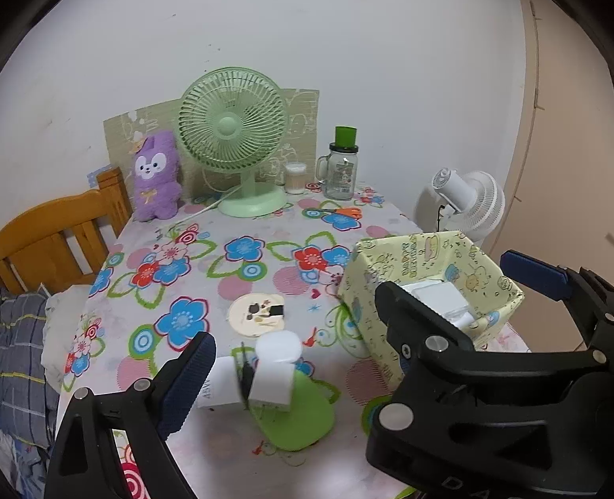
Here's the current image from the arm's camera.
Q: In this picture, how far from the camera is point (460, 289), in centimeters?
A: 32.2 cm
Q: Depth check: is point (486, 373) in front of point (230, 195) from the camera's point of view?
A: Yes
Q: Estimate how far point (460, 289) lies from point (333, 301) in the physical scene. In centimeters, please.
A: 20.4 cm
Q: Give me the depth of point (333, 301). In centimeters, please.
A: 33.9 cm
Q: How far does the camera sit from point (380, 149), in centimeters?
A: 72.7 cm
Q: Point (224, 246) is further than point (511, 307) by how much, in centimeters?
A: 23.5 cm
